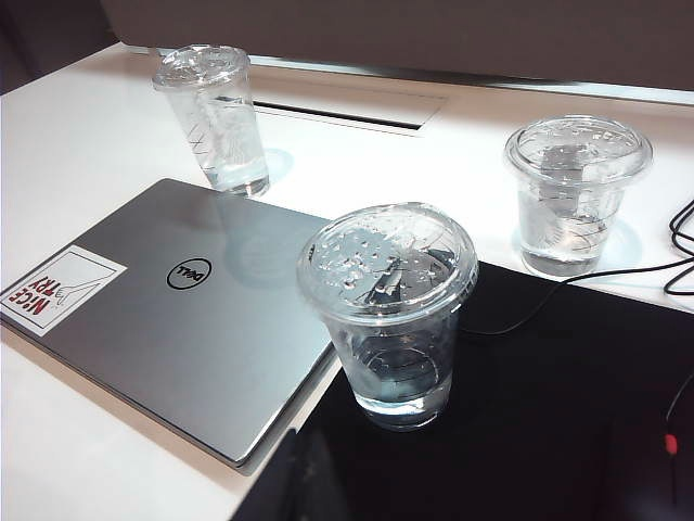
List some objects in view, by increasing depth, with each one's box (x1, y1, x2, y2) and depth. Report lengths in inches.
- clear plastic cup: [297, 203, 478, 431], 9.7 in
- black mat: [284, 264, 694, 521], 11.9 in
- clear plastic cup: [505, 115, 653, 278], 13.1 in
- silver laptop: [0, 180, 330, 467], 16.3 in
- clear plastic cup: [153, 45, 269, 196], 18.2 in

